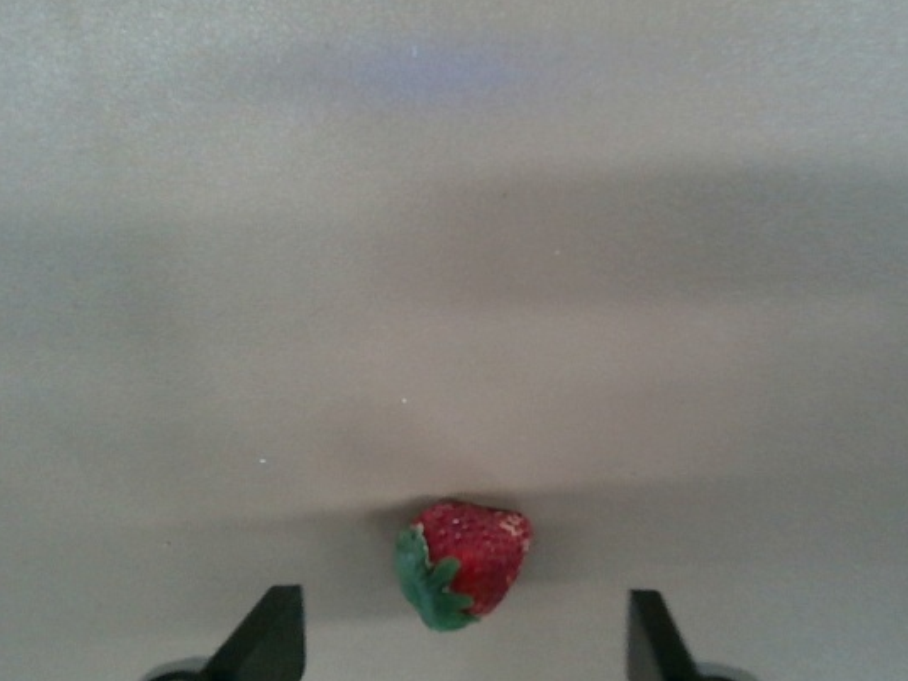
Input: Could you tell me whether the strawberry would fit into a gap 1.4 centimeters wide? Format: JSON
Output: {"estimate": false}
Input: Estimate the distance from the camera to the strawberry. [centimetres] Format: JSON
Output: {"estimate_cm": 16.6}
